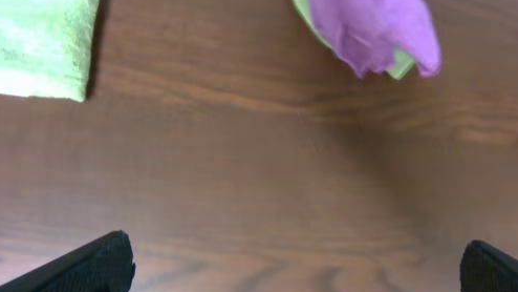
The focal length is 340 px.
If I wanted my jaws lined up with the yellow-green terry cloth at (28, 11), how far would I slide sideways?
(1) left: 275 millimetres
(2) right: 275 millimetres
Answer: 1
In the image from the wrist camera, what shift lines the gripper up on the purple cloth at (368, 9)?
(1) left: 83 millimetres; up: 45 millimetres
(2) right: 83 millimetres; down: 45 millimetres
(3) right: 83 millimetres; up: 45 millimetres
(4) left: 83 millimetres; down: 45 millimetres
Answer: 3
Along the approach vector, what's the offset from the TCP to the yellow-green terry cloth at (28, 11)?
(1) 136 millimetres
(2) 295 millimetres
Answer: 2
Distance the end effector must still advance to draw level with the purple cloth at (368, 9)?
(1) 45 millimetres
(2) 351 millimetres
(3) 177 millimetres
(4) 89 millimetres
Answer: 2
